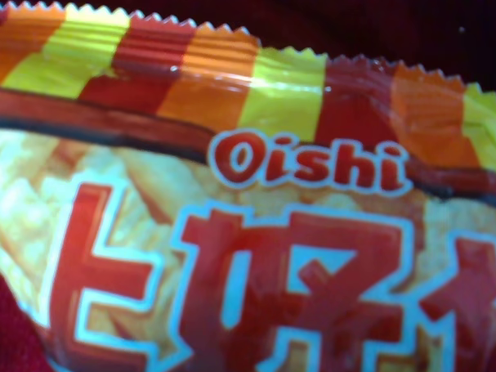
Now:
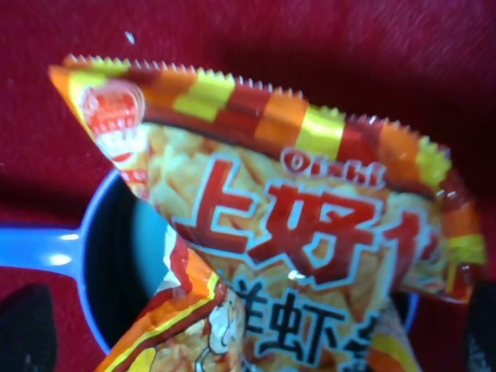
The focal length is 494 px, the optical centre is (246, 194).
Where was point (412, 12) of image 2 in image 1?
out of view
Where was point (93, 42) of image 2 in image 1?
out of view
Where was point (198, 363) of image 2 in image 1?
out of view
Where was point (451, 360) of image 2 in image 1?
out of view
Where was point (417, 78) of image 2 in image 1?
out of view
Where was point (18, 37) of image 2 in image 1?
out of view
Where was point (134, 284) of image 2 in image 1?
out of view
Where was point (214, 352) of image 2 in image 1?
out of view
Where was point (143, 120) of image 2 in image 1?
out of view
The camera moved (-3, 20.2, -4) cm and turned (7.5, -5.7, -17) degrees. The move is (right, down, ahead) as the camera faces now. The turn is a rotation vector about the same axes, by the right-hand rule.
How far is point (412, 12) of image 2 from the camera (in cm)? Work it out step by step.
In image 1: out of view, so can't triangulate
Depth by eye ≈ 21.0 cm
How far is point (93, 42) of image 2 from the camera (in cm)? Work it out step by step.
In image 1: out of view, so can't triangulate
Depth by eye ≈ 22.2 cm
